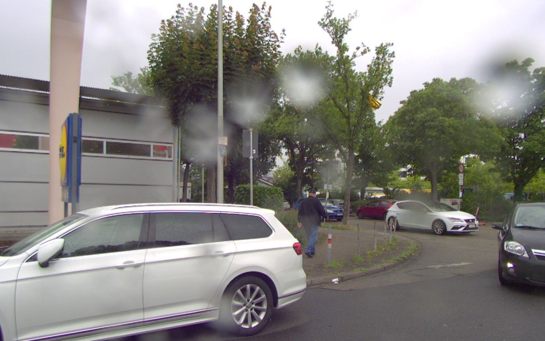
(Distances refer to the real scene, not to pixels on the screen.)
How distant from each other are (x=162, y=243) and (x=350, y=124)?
53.3 feet

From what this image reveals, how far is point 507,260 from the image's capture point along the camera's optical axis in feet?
23.5

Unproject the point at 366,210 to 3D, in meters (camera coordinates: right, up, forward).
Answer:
(6.95, -2.87, 29.71)

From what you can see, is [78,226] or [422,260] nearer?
[78,226]

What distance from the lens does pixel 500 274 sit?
7.53m

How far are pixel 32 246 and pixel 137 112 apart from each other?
42.4ft

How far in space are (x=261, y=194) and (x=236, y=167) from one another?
111 feet

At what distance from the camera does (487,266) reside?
8957 millimetres

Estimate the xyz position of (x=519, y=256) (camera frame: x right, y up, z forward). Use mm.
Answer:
(4234, -1436, 7023)

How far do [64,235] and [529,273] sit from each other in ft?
23.2

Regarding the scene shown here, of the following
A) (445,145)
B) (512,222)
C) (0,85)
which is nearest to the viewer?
(512,222)

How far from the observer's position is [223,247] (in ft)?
14.0

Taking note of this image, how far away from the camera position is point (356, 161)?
1467 inches

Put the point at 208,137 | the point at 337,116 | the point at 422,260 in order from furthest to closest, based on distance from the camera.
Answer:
1. the point at 337,116
2. the point at 208,137
3. the point at 422,260

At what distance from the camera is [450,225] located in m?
16.9

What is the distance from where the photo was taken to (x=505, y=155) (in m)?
26.3

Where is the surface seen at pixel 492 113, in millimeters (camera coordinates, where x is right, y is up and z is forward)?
(14175, 3485, 26762)

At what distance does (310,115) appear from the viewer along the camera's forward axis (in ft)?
61.6

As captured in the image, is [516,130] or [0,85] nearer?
[0,85]

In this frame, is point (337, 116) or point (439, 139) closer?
point (337, 116)

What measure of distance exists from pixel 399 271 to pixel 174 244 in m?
5.89

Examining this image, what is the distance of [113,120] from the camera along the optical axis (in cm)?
1492

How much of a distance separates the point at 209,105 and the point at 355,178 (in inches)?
1216
